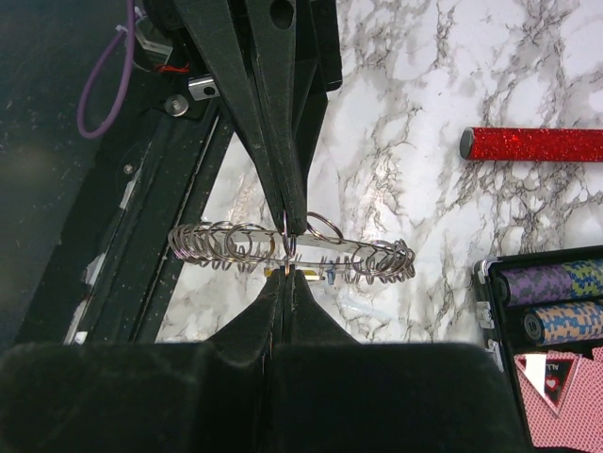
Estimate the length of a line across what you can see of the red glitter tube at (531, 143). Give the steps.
Actual span ≈ 3.7 cm
Opposite edges: (531, 129), (531, 161)
Apparent span = 161 − 129 = 32 px
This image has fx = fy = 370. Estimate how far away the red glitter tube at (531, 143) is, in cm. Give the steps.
Depth = focal length × actual span / apparent span = 370 × 3.7 / 32 = 42.8 cm
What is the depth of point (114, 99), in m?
0.477
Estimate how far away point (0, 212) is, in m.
0.446
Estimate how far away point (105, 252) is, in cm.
43.7
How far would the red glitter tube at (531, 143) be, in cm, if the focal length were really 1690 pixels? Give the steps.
Depth = focal length × actual span / apparent span = 1690 × 3.7 / 32 = 195.4 cm
